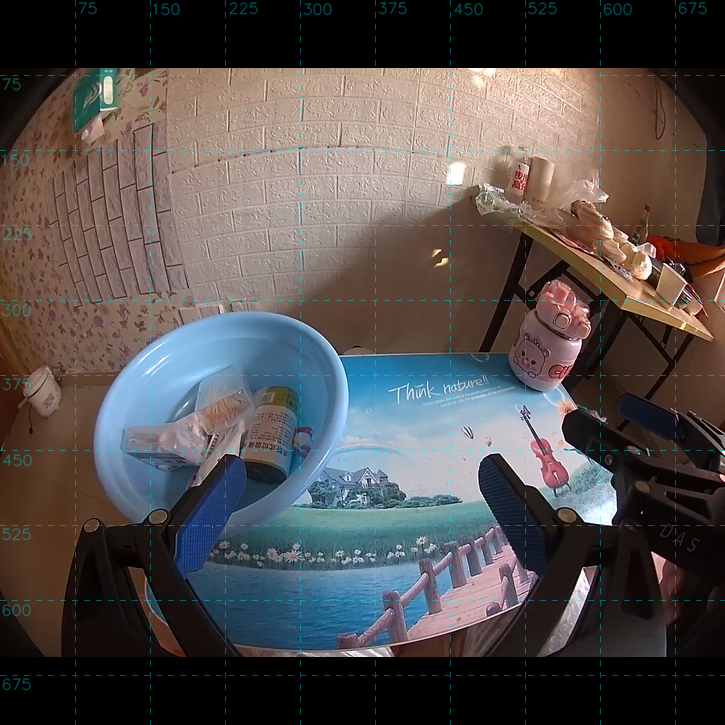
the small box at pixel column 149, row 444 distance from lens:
7.5 inches
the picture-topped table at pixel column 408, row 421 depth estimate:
12.8 inches
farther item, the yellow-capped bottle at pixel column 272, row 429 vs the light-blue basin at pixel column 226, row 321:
the light-blue basin
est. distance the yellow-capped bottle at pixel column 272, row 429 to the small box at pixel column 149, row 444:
4.8 inches
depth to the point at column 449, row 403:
13.8 inches
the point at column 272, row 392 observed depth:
11.1 inches
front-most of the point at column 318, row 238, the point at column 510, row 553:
the point at column 510, row 553
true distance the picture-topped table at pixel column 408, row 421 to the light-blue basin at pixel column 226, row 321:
9.8 inches
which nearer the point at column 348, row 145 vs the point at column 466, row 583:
the point at column 466, row 583
